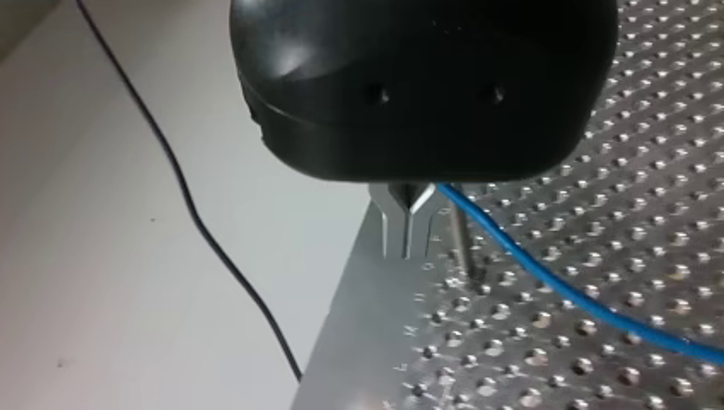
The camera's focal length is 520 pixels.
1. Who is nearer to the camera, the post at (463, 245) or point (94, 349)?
the post at (463, 245)
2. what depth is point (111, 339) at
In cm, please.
112.5 cm
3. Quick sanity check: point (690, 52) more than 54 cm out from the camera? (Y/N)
N
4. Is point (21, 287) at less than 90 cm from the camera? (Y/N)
N
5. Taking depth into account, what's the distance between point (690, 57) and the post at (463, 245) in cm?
22.2 cm
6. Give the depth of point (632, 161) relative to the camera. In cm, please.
30.5 cm
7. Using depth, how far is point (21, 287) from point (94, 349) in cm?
32.6 cm
